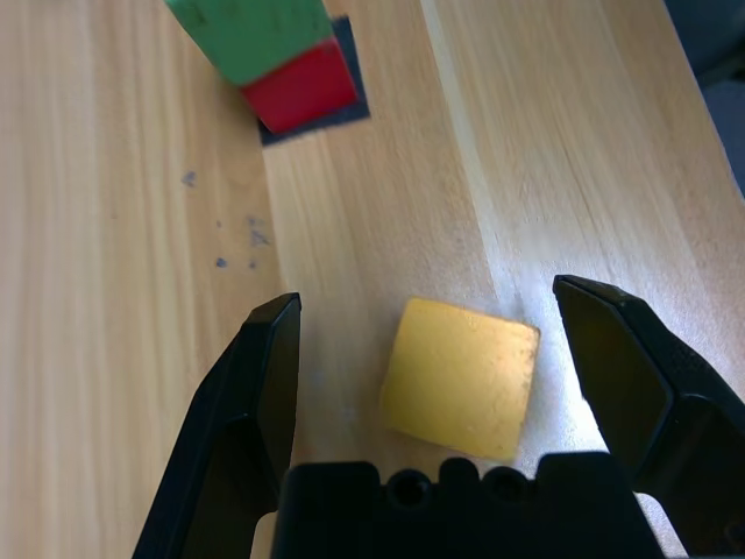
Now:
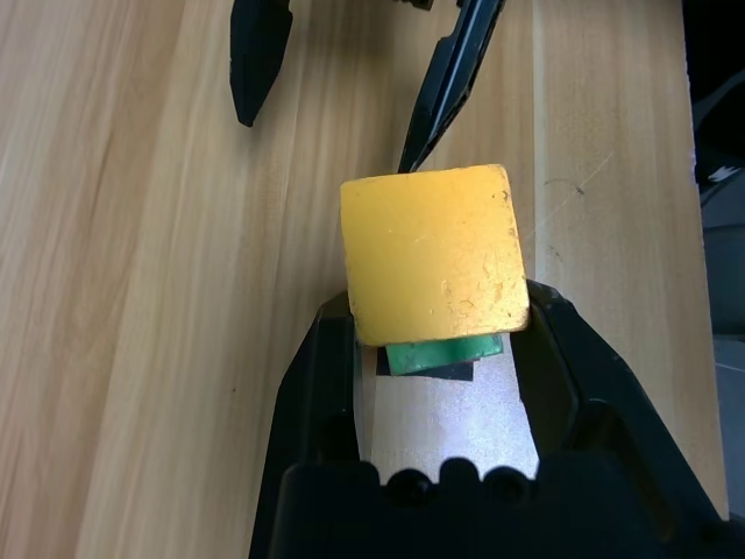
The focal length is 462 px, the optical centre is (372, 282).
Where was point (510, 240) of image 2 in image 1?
moved
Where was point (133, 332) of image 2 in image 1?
[27, 193]
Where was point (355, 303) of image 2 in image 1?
moved
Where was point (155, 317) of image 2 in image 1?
[46, 171]
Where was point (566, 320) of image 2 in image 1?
on the gripper
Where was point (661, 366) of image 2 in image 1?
[624, 25]
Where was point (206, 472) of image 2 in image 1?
[129, 305]
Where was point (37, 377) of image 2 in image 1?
out of view
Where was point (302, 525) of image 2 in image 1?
on the gripper
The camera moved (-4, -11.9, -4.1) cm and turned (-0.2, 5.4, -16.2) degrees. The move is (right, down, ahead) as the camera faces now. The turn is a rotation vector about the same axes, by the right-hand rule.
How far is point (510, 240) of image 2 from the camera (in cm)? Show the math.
In image 1: it moved, so can't triangulate
Depth by eye ≈ 11.3 cm
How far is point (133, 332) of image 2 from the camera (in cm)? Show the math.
In image 1: (27, 193)
Lens distortion: small
Without the rotation = (27, 193) rotated by (0.2, -5.4, 16.2) degrees = (-3, 78)
Disparity in y = 78 - 332 = -254 px
Pixels from centre = 78 - 282 = -204 px
Depth = (focal length * move down - pixels from centre * move ahead) / disparity = (462 * (-11.9) - (-204) * (-4.1)) / (-254) = (-5497.8 - 836.4) / (-254) = -6334.2 / (-254) = 24.9 cm
